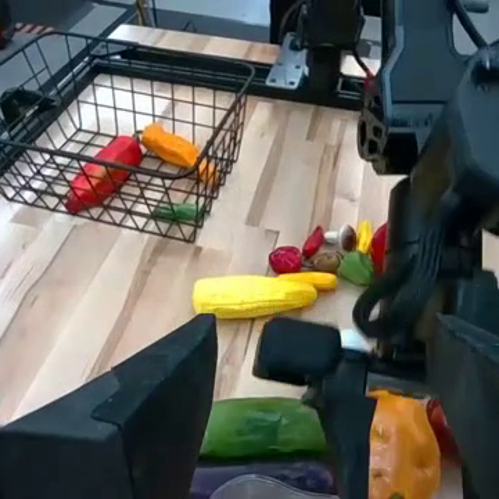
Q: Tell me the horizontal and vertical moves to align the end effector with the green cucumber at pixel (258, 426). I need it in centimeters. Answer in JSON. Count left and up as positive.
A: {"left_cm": 3.0, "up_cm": -18.5}
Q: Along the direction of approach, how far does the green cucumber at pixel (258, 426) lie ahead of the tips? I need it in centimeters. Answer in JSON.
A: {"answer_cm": 18.0}
